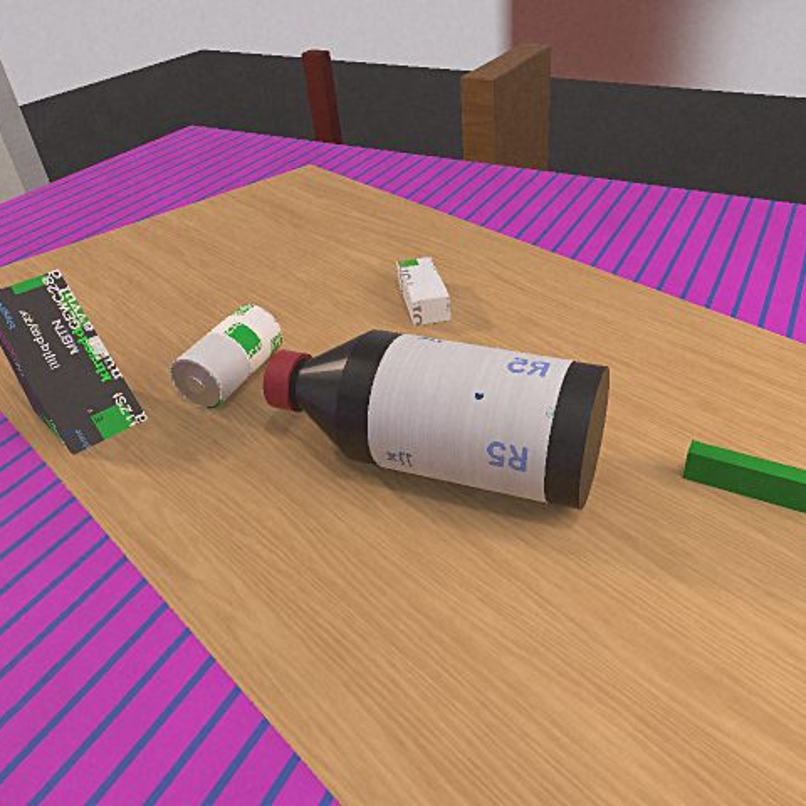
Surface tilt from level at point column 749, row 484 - 90 degrees
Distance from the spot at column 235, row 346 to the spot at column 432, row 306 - 12.5 cm
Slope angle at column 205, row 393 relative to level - 86 degrees
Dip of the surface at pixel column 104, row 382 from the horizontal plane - 53 degrees
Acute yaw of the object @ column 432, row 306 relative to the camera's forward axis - 6 degrees
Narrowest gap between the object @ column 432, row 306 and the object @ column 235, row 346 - 8.2 cm
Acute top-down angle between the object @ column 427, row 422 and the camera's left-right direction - 23 degrees
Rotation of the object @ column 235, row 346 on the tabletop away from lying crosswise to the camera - 65 degrees
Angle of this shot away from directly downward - 53 degrees
